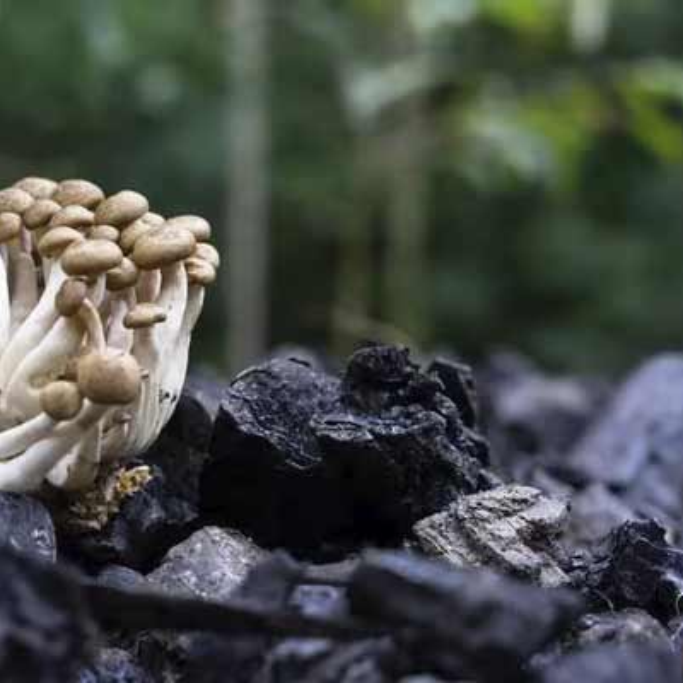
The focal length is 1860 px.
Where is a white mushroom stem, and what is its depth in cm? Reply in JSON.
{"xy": [29, 460], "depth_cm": 46.0}
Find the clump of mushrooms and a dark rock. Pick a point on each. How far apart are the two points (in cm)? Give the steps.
Clump of mushrooms: pixel (4, 326), depth ≈ 49.3 cm
Dark rock: pixel (338, 451), depth ≈ 48.1 cm
Difference in the image plane ≈ 9.4 cm
Depth difference = 49.3 − 48.1 = 1.2 cm
Straight-line distance = √(difference in the image plane² + depth difference²) = √(9.4² + 1.2²) = 9.5 cm
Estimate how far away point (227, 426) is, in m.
0.49
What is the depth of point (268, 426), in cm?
49.4
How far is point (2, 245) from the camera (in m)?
0.51
